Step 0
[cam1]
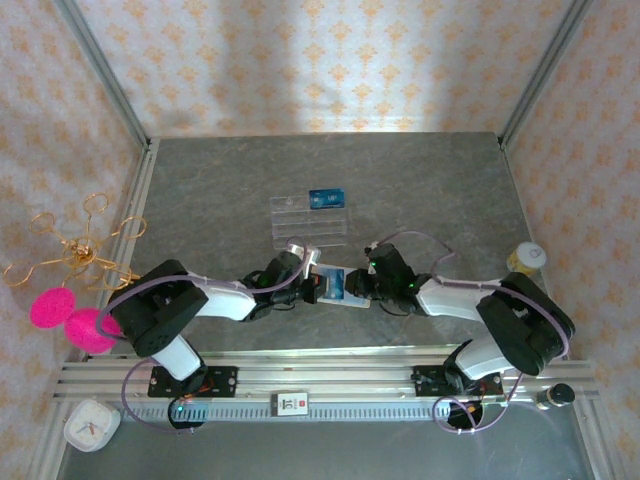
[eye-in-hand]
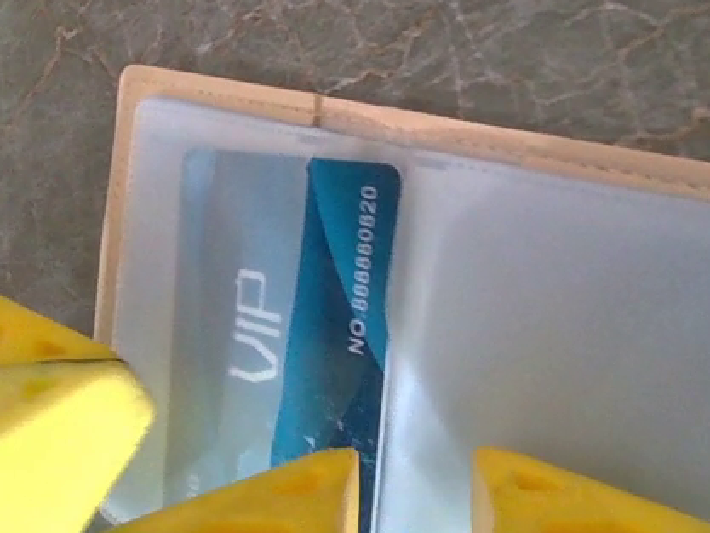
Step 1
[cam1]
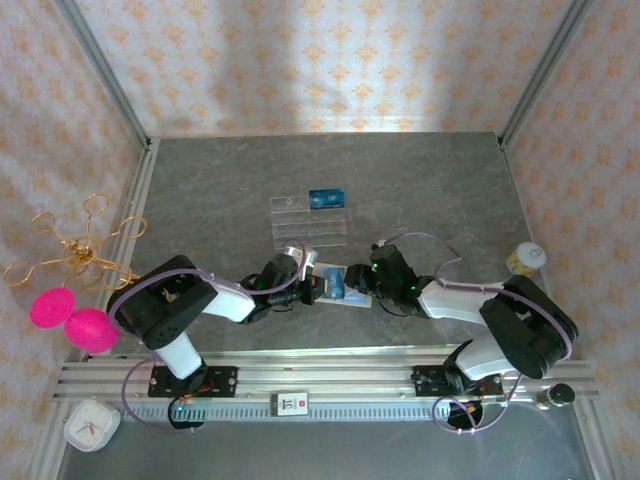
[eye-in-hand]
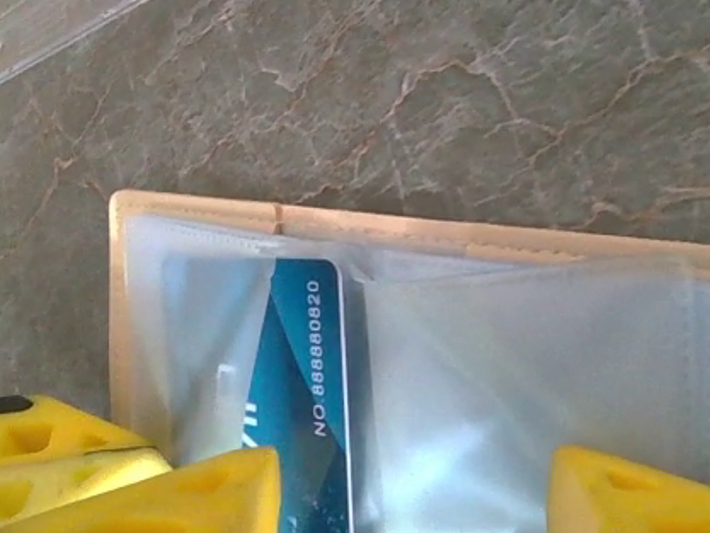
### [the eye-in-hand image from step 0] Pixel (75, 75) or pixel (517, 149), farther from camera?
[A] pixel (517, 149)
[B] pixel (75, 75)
B

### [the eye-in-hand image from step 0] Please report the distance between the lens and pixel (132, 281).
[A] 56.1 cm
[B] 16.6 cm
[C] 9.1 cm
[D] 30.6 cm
B

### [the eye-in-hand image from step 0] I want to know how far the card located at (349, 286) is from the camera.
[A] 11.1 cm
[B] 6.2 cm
A

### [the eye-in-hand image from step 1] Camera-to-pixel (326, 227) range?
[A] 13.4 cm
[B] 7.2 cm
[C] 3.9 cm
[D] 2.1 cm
A

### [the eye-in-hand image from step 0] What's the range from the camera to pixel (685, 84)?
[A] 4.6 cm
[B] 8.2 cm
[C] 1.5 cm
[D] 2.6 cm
B

